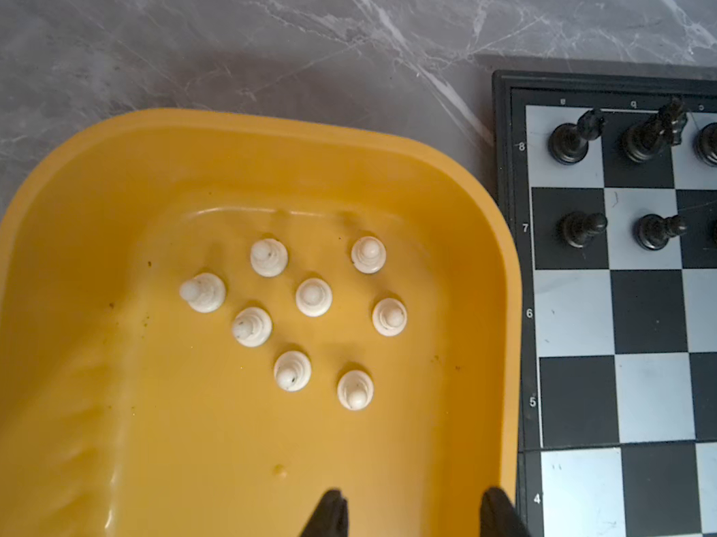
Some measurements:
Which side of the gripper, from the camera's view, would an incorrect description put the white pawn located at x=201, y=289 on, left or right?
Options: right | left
right
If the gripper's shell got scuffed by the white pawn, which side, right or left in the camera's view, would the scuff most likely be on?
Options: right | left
left
